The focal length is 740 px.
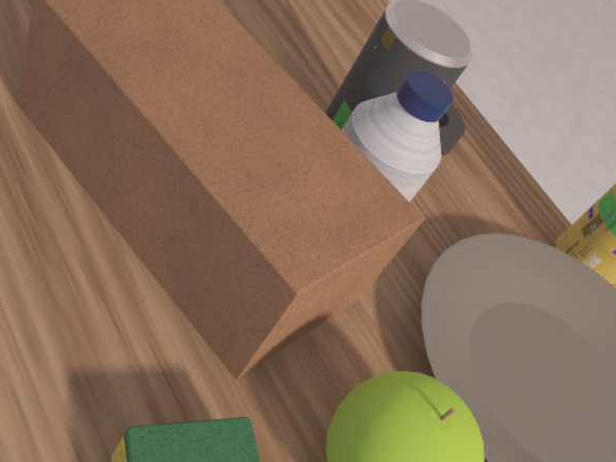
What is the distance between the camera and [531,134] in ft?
7.093

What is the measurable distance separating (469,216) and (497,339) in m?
0.117

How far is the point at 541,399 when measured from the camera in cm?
48.6

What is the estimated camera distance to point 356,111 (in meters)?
0.447

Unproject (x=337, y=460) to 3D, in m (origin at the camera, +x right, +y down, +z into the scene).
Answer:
(0.014, 0.110, 0.358)

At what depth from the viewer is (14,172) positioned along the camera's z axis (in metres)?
0.430

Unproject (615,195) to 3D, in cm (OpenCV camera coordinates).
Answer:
(22.6, -2.6, 54.5)

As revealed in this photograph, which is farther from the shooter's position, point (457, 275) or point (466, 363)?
point (457, 275)

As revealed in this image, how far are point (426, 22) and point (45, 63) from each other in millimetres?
241

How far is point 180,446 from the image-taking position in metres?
0.334

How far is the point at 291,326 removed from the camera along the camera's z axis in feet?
1.299

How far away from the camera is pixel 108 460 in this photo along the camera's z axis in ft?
1.148

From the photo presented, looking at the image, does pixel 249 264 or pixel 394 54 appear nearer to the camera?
pixel 249 264

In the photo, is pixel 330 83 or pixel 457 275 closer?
pixel 457 275

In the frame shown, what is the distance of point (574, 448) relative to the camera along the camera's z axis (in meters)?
0.471

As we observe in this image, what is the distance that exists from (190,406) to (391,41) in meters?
0.257

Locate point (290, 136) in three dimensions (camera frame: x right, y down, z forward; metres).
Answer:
(-0.010, -0.053, 0.416)

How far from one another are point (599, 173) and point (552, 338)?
1.809m

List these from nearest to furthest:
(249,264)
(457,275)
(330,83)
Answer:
1. (249,264)
2. (457,275)
3. (330,83)

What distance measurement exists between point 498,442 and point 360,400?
0.406 ft

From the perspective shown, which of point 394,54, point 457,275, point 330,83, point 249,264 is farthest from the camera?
point 330,83

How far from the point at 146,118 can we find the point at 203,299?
0.328 ft

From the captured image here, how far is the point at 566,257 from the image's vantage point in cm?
56.2
